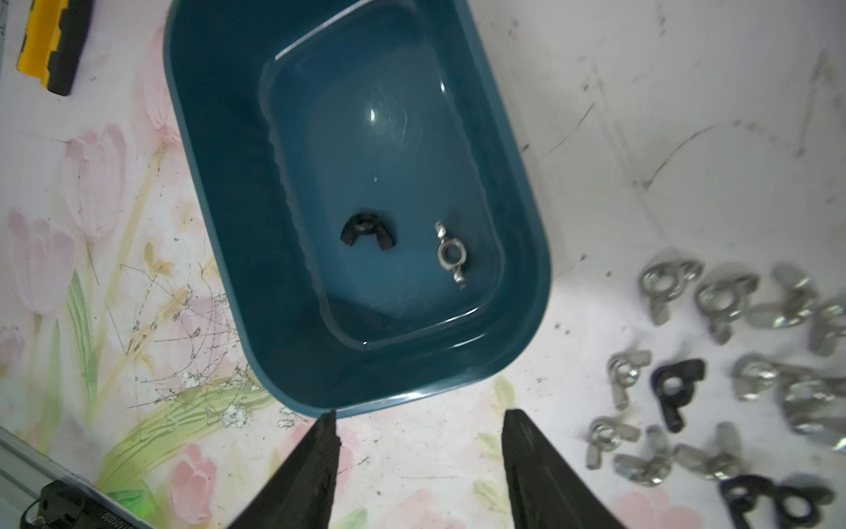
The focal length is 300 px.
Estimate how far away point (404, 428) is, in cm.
21.2
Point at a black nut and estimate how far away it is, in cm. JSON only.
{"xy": [365, 220], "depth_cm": 20.8}
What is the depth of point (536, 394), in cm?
19.0
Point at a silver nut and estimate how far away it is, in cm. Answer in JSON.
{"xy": [450, 254], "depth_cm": 19.7}
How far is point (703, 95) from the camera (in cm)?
16.6
